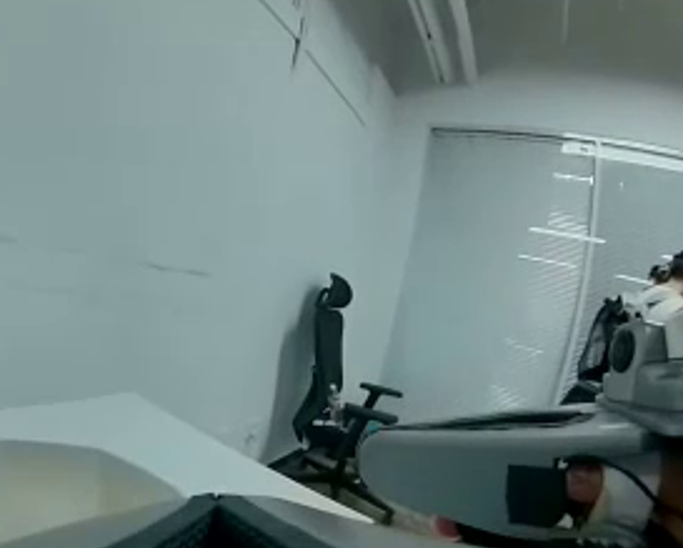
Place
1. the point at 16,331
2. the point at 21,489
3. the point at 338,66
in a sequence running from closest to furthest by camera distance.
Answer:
the point at 21,489, the point at 16,331, the point at 338,66

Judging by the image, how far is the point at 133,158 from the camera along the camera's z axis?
0.933 meters

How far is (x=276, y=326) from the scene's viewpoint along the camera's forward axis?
1784 millimetres

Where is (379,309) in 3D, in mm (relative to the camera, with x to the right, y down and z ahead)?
(281, 257, 2907)

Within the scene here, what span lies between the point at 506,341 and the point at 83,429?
2.687 meters

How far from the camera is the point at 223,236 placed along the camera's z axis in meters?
1.342

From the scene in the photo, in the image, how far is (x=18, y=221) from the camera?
0.643 metres

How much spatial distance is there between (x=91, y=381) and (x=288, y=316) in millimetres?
1111

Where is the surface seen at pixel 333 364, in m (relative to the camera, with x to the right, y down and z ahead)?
(-0.030, 0.509, 2.158)

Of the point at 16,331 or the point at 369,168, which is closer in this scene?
the point at 16,331

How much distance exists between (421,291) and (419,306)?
0.364 ft

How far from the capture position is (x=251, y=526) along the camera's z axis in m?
0.078

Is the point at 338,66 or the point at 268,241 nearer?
the point at 268,241

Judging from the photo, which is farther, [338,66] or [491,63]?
[491,63]

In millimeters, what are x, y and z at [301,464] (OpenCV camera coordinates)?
(-207, 1241, 2314)

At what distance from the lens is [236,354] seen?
4.962ft

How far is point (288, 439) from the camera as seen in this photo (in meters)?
2.163

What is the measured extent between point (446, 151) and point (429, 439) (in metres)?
3.093

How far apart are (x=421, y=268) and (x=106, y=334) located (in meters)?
2.398

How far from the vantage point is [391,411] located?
2874 millimetres

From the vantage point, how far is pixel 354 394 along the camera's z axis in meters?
2.706

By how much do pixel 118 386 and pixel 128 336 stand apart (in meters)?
0.160

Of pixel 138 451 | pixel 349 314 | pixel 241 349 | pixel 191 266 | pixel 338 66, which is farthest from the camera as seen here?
pixel 349 314
